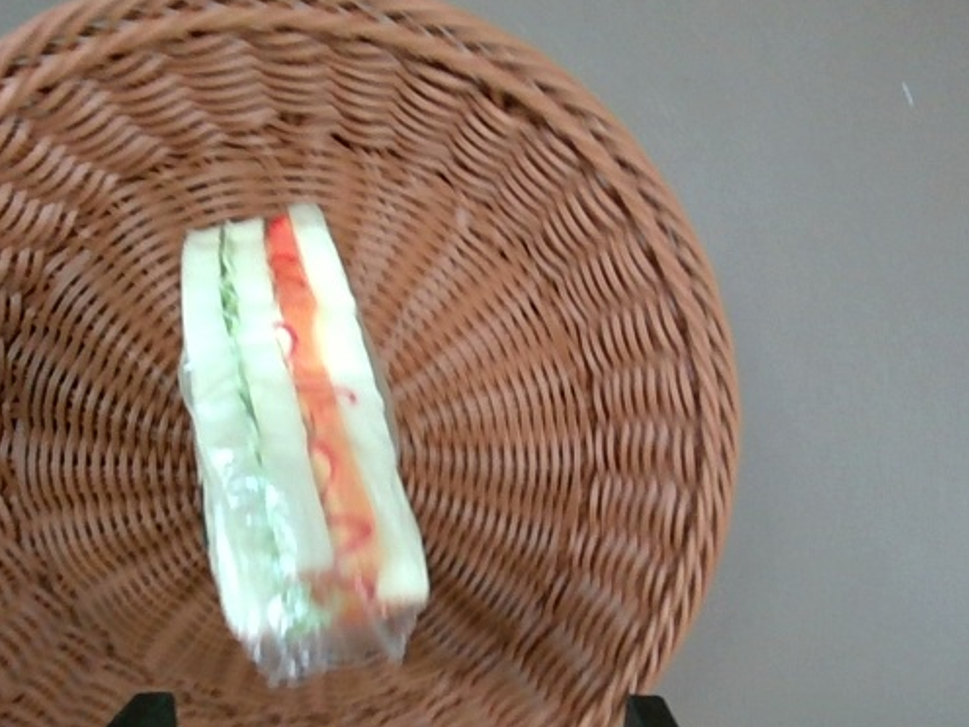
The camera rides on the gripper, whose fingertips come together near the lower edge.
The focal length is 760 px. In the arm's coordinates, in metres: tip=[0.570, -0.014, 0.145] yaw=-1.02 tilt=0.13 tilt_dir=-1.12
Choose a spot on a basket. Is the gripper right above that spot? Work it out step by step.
Basket: pixel (20, 569)
Going straight down, the gripper lands at: (399, 655)
Offset right in the image ≈ -0.132 m
Offset up in the image ≈ -0.005 m (as if seen from straight overhead; perspective puts the point's pixel above the landing spot)
Image right, in the arm's axes = (cos(yaw), sin(yaw)) = (cos(-1.02), sin(-1.02)) = (0.523, -0.852)
Image up, in the arm's axes = (-sin(yaw), cos(yaw)) = (0.852, 0.523)
Move = offset right × image right + offset up × image up = -0.132 × (0.523, -0.852) + (-0.005) × (0.852, 0.523) = (-0.073, 0.110) m
Goal = tip + move = (0.570, -0.014) + (-0.073, 0.110) = (0.497, 0.096) m
Distance to move = √((-0.073)² + 0.110²) = 0.132 m
Lined up (within 0.02 m)? 0.132 ≥ 0.02, so no
